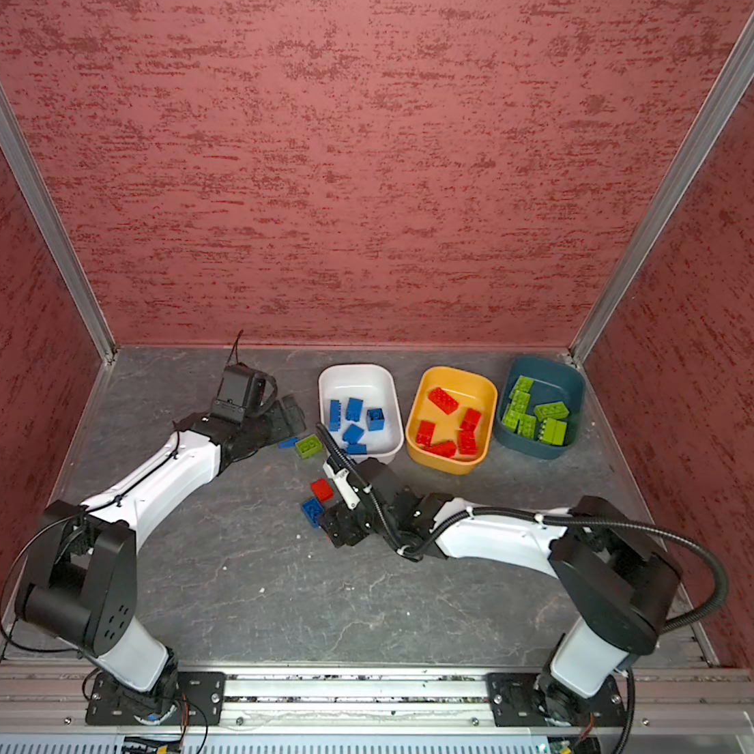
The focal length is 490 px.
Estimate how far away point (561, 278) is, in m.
1.12
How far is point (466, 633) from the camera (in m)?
0.82
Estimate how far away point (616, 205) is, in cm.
97.9
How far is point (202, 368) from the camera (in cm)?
120.4
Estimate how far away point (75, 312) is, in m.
1.15
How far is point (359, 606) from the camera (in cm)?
84.7
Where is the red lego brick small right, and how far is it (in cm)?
(439, 396), 112.1 cm
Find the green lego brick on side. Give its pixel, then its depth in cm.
(553, 432), 104.4 cm
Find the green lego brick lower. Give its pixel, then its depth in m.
(519, 405), 1.081 m
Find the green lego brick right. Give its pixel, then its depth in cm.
(522, 394), 111.3 cm
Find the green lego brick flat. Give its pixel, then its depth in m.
(553, 410), 1.098 m
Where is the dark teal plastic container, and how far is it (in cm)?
(540, 401), 110.2 cm
